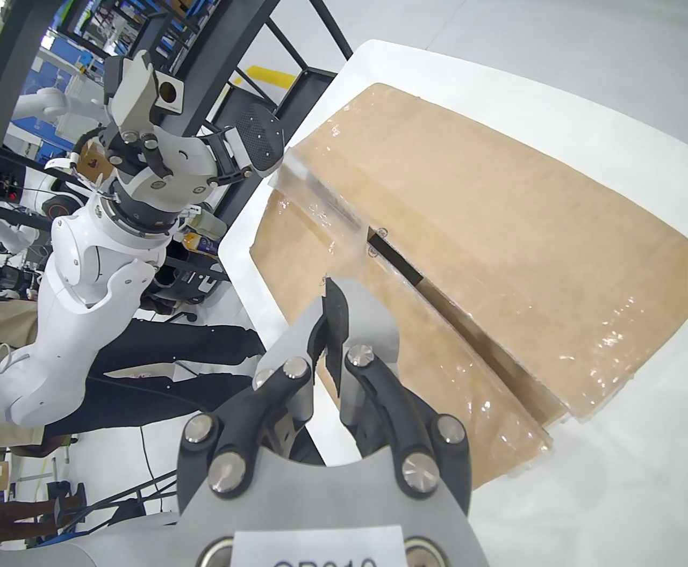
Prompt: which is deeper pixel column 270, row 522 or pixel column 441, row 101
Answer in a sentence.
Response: Ranking pixel column 270, row 522 and pixel column 441, row 101 by depth, the farther comes out as pixel column 441, row 101.

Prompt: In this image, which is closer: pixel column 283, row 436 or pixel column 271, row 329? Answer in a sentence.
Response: Looking at pixel column 283, row 436 and pixel column 271, row 329, what sits nearer the lens is pixel column 283, row 436.

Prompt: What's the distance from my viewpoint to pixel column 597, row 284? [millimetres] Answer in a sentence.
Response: The range from the camera to pixel column 597, row 284 is 144 mm.

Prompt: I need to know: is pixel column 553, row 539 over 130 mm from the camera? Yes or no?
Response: Yes

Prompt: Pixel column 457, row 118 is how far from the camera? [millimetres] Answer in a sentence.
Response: The range from the camera to pixel column 457, row 118 is 221 mm.

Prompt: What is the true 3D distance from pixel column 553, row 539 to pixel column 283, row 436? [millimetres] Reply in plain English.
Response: Straight-line distance, pixel column 553, row 539 to pixel column 283, row 436: 339 mm.

